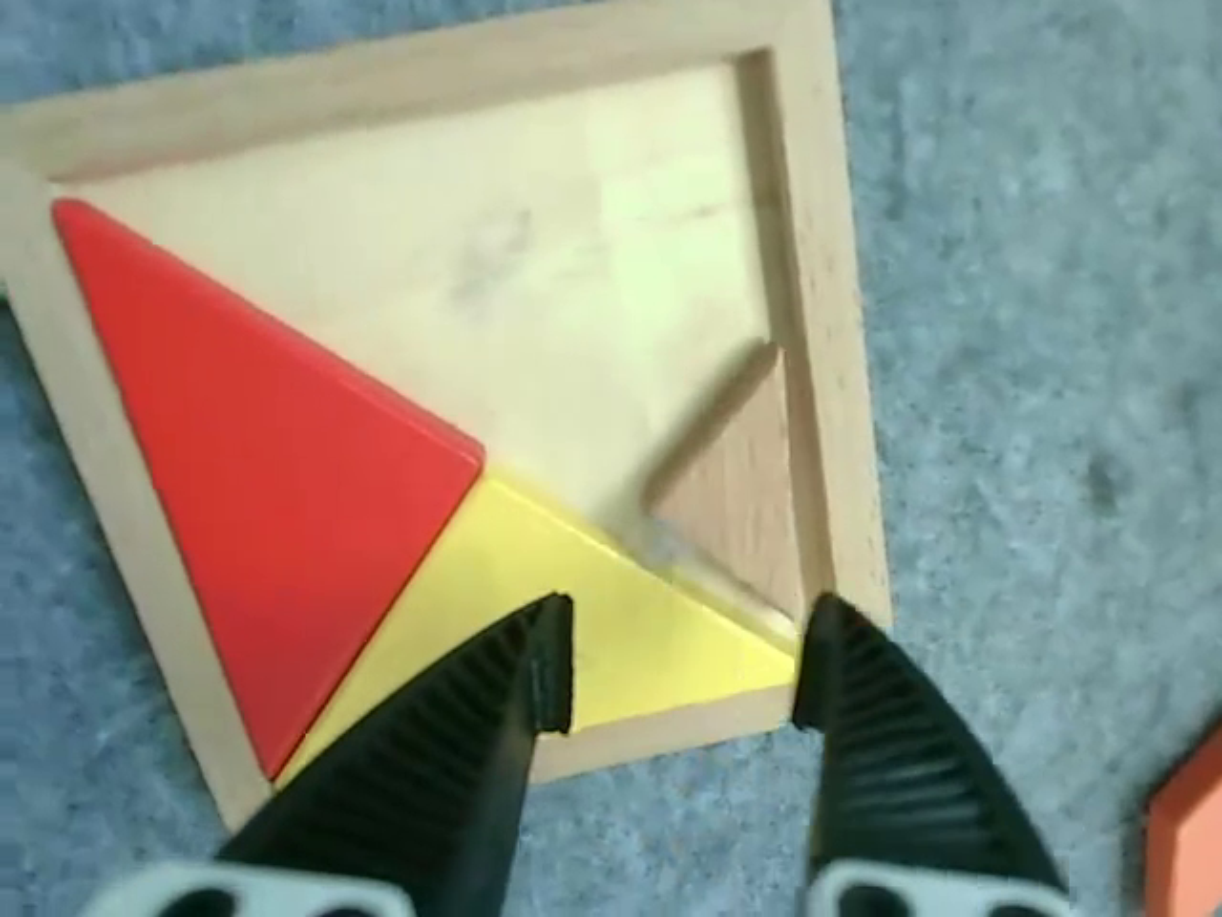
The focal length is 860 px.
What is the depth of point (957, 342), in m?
0.147
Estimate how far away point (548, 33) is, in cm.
11.9
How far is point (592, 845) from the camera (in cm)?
16.6
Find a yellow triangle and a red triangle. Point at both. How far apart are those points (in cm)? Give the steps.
Yellow triangle: at (613, 648), depth ≈ 14.4 cm
Red triangle: at (287, 497), depth ≈ 13.2 cm
Offset across the image ≈ 5.6 cm
Depth offset = 14.4 − 13.2 = 1.2 cm
Straight-line distance = √(offset across the image² + depth offset²) = √(5.6² + 1.2²) = 5.7 cm
